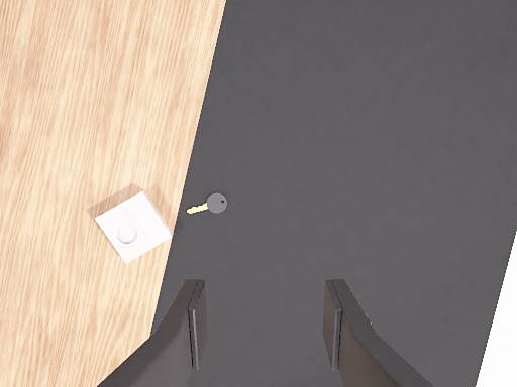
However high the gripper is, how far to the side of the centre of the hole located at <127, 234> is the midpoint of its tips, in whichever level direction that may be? 11.7 cm
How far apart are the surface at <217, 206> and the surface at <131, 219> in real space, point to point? 10.2 cm
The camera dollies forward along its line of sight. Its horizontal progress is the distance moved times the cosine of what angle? 79 degrees
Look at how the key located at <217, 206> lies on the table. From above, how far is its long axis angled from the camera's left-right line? 32 degrees
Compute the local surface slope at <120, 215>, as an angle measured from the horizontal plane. 0 degrees
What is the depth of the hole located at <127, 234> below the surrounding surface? 0.3 cm
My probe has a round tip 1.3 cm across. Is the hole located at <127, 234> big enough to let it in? yes
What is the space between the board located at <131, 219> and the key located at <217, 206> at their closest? 2.9 cm
